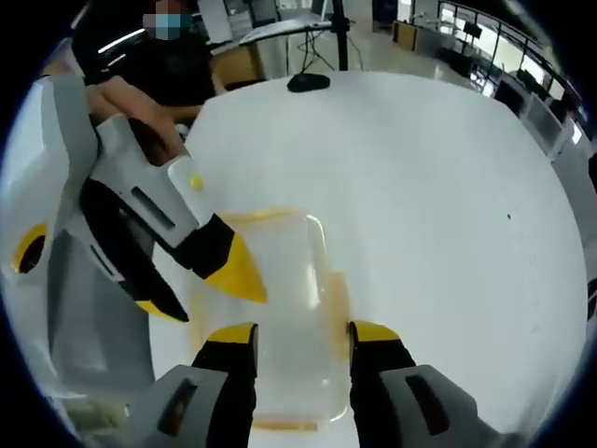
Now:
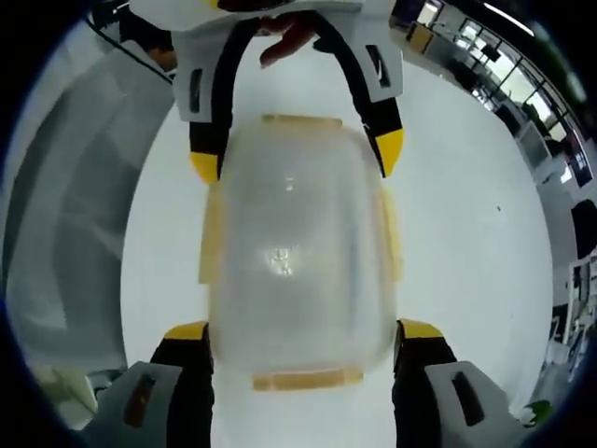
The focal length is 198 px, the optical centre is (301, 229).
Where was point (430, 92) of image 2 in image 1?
[416, 101]
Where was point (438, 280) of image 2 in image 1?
[428, 324]
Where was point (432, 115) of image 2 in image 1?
[419, 130]
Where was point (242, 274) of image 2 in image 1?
hidden
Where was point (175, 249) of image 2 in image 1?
hidden
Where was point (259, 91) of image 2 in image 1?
[237, 159]
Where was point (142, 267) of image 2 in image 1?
[163, 328]
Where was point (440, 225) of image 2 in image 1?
[430, 264]
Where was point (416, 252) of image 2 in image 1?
[398, 302]
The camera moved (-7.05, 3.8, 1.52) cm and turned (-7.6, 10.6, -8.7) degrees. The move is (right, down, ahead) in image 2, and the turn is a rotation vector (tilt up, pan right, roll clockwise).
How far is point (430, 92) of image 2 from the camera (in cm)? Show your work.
Match in image 1: (416, 101)
Lens distortion: too large to triangulate
Estimated depth ≈ 32.1 cm
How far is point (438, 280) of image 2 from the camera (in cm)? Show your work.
Match in image 1: (428, 324)
Lens distortion: too large to triangulate
Estimated depth ≈ 18.4 cm
